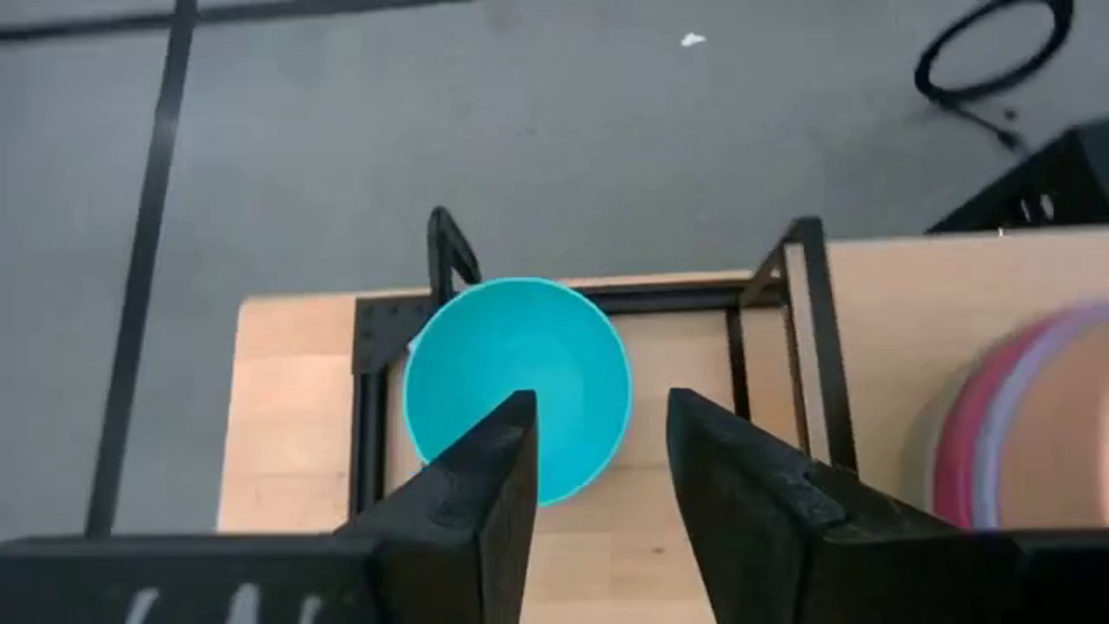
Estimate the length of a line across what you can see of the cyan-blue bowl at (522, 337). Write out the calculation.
Physical size ≈ 15.1 cm
Edge pixels: (415, 344), (626, 423)
Size in pixels = √((626 - 415)² + (423 - 344)²) = 225 px
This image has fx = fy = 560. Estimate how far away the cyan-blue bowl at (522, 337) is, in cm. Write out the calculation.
Depth = focal length × physical size / size in pixels = 560 × 15.1 / 225 = 37.6 cm
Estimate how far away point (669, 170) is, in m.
1.373
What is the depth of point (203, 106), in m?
1.567
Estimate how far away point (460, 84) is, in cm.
149.5
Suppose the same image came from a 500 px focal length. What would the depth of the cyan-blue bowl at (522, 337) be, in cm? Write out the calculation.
Depth = focal length × physical size / size in pixels = 500 × 15.1 / 225 = 33.6 cm
